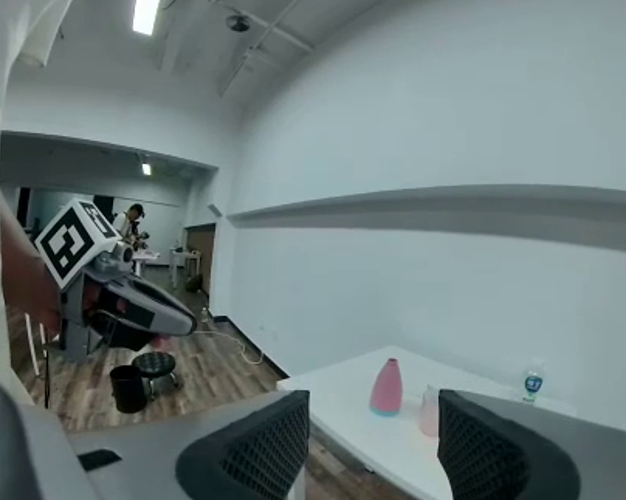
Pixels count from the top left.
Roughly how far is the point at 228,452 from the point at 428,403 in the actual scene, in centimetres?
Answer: 55.9 centimetres
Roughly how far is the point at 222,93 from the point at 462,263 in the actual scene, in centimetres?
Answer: 372.5 centimetres
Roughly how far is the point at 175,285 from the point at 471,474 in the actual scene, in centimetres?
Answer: 587.0 centimetres
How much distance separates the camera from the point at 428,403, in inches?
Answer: 17.0 inches
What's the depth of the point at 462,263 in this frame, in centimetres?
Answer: 85.5 centimetres
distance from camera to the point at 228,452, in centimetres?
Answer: 5.4 centimetres
